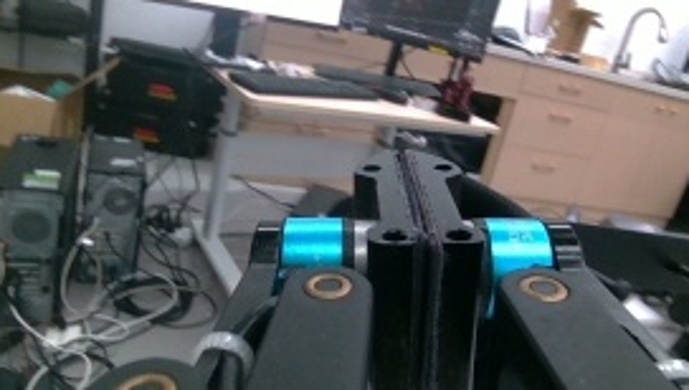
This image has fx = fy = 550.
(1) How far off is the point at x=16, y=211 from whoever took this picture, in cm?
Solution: That's 122.1 centimetres.
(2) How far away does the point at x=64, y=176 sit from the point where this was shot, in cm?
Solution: I'd estimate 131.6 centimetres.
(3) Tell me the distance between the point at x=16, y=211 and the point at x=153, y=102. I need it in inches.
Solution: Roughly 55.1 inches in a straight line.
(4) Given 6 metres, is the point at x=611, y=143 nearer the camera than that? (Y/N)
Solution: Y.
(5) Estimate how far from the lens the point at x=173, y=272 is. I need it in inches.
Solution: 66.4 inches or so.
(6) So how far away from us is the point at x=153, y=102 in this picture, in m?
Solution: Roughly 2.532 metres from the viewpoint.
